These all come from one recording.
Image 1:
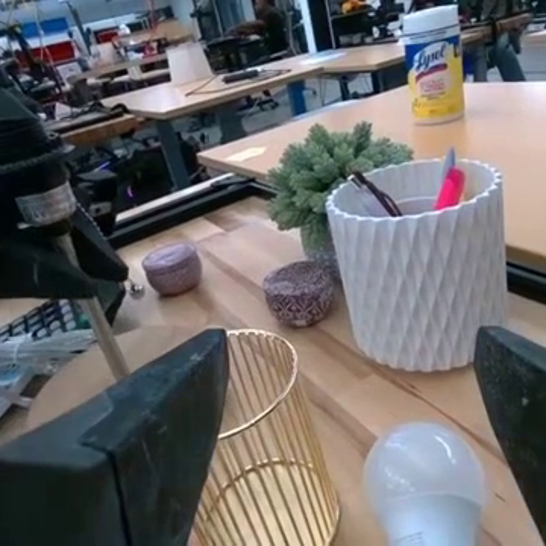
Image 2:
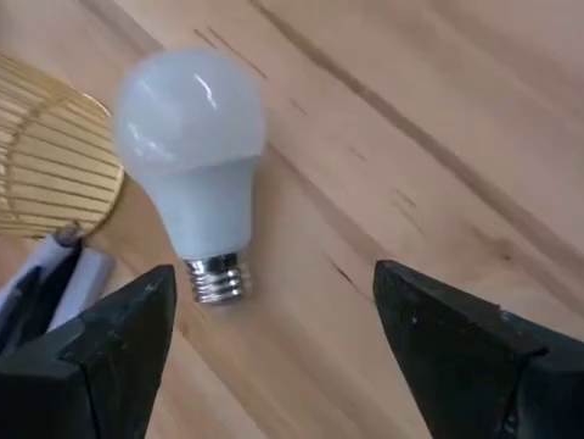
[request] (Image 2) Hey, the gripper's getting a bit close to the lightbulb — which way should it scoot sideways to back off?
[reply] right
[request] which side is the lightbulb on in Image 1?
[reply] right
